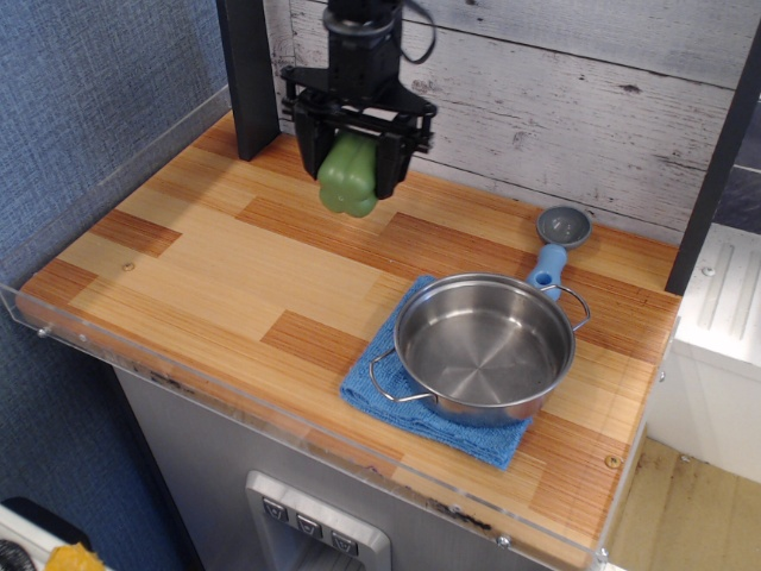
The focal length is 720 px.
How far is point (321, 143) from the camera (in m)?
0.476
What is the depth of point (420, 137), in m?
0.438
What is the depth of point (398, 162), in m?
0.444
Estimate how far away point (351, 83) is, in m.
0.424
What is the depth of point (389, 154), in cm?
44.2
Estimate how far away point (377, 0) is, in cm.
38.8
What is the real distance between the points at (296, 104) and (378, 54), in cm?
6.6
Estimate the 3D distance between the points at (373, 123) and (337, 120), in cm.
2.5
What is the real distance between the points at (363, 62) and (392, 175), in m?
0.073
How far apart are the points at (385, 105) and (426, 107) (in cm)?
2.4
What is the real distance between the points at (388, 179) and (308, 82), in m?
0.076
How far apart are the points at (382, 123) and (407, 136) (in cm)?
1.9
